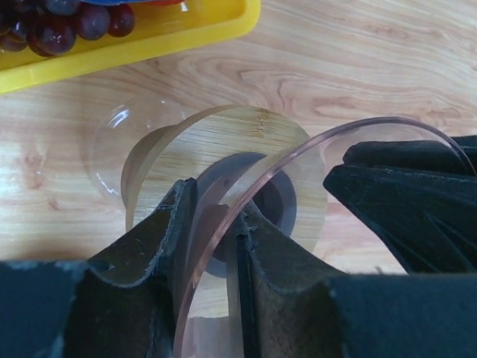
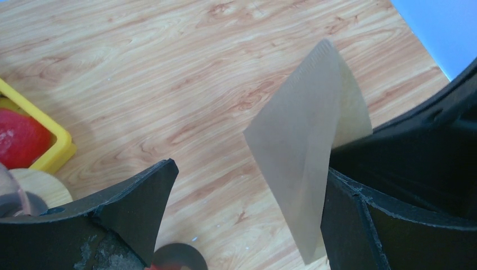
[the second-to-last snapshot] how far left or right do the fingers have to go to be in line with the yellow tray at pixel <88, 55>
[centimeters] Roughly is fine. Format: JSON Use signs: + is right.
{"right_cm": -6}
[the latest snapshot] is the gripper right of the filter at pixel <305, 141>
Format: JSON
{"estimate": false}
